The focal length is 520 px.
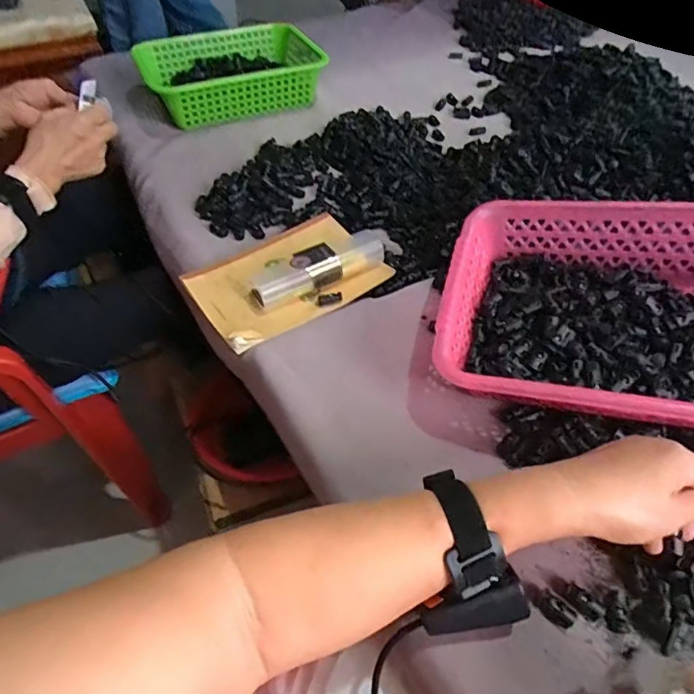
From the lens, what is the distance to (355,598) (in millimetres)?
301

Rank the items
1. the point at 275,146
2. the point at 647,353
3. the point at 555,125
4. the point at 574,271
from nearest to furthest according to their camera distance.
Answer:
1. the point at 647,353
2. the point at 574,271
3. the point at 555,125
4. the point at 275,146

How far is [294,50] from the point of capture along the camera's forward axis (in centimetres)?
98.2

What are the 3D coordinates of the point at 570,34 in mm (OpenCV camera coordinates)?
(485, -678, 1125)

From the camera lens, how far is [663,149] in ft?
1.975

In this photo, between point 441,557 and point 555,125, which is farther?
point 555,125

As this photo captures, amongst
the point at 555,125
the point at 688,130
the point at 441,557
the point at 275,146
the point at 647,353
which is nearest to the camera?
the point at 441,557

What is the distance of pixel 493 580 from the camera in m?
0.339

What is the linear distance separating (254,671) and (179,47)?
973mm

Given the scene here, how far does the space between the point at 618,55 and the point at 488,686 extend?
97.4 cm

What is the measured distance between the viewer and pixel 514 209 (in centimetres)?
52.0

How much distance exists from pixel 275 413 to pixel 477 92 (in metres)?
0.768

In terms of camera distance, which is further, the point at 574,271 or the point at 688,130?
the point at 688,130

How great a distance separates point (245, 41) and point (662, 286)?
2.758 feet

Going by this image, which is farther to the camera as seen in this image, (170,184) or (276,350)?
(170,184)

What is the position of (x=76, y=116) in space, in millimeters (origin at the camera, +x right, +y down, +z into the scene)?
(-330, -282, 634)

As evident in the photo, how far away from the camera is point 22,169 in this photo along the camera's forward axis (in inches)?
22.30

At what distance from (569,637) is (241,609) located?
233 millimetres

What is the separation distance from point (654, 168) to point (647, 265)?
0.489 ft

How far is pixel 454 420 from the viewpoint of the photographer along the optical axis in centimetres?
47.3

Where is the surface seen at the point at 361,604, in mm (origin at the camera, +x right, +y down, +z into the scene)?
(8, 151, 303)

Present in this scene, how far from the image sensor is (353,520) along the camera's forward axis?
1.030 ft

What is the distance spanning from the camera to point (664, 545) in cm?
36.9
